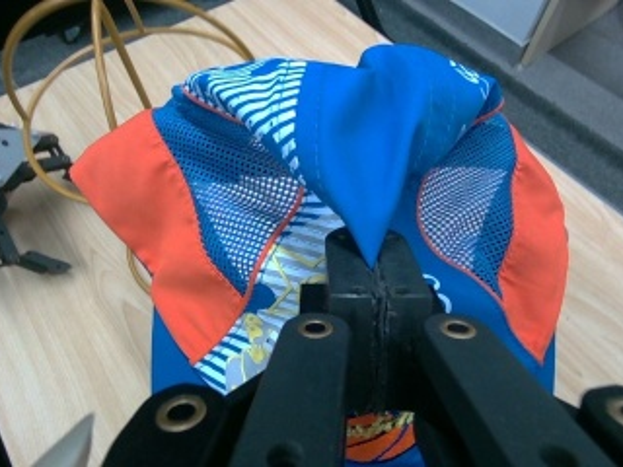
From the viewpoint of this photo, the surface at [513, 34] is 1440 millimeters away.
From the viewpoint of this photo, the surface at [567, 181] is 474 millimeters away.
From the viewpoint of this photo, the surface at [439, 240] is 131 millimeters away.
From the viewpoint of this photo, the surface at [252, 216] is 135 millimeters away.
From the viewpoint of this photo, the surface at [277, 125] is 109 millimeters away.
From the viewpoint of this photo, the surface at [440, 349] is 66 millimeters away.
